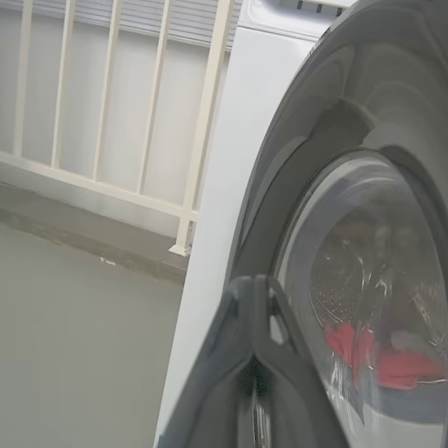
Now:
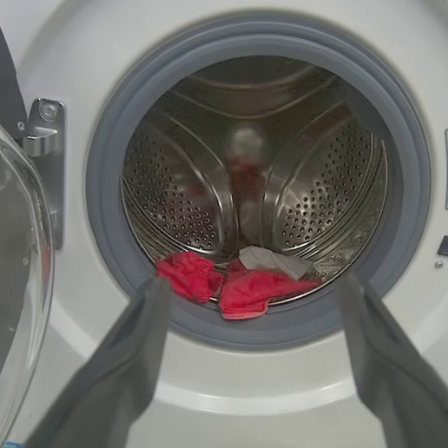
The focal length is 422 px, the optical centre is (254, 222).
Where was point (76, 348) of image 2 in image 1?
hidden
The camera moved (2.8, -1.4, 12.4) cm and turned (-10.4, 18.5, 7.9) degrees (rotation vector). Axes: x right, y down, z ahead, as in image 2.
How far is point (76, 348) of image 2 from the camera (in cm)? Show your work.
In image 1: hidden, so can't triangulate
Depth ≈ 42.3 cm
